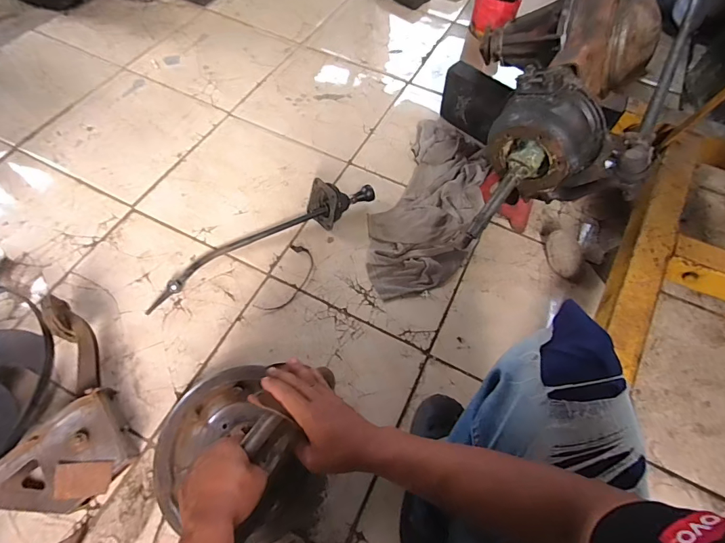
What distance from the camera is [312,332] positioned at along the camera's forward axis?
0.857 meters

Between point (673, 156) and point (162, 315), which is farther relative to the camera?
point (673, 156)

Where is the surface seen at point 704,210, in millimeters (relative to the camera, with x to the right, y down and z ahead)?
(897, -161, 1050)

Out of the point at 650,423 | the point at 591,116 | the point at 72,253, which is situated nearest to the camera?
the point at 591,116

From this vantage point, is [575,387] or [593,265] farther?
[593,265]

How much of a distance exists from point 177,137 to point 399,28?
33.22 inches

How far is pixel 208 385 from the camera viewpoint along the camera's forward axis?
0.750 m

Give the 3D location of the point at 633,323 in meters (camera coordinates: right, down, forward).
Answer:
(0.486, 0.094, 0.718)

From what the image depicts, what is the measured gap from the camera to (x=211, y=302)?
0.879 meters

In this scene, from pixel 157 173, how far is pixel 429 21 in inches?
41.91

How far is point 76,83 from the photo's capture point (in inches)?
45.81

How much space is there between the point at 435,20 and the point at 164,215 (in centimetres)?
115.0

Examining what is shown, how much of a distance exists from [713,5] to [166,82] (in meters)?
1.702

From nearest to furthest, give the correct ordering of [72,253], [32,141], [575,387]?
[575,387]
[72,253]
[32,141]

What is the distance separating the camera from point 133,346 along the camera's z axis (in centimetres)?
82.0

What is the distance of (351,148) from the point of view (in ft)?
3.689

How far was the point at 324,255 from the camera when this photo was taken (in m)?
0.952

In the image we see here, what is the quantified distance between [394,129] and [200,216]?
23.39 inches

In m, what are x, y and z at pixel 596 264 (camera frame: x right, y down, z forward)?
(0.566, -0.017, 0.967)

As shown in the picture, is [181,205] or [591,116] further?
[181,205]

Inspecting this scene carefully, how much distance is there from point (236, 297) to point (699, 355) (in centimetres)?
99.5

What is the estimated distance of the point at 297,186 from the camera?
3.429 feet

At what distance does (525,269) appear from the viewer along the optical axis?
0.956m
